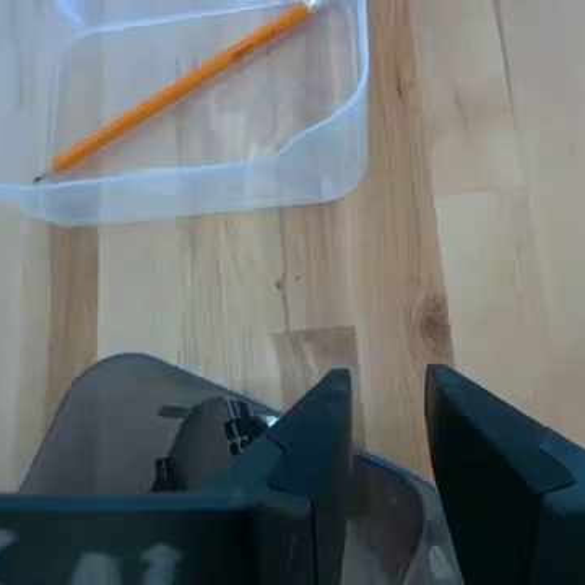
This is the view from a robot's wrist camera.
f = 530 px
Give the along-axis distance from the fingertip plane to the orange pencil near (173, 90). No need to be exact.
21 cm.
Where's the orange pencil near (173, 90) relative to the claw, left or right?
Left.
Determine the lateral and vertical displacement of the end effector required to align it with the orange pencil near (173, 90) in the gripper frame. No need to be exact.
10 cm to the left and 6 cm up.
